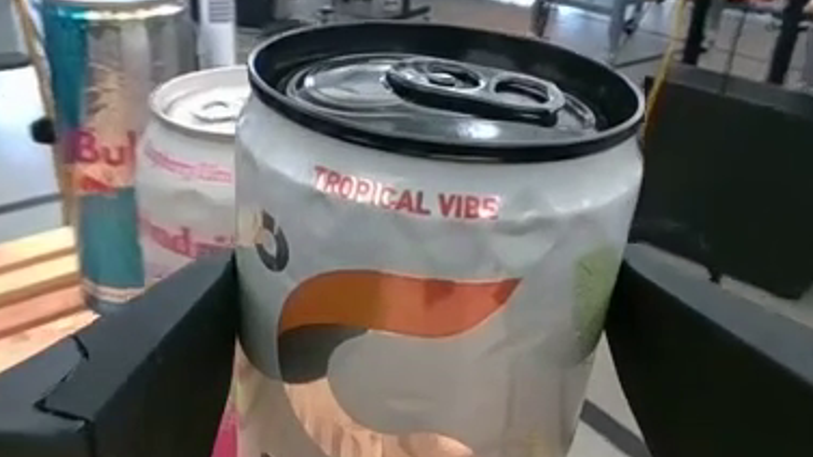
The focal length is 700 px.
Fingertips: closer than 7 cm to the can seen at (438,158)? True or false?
True.

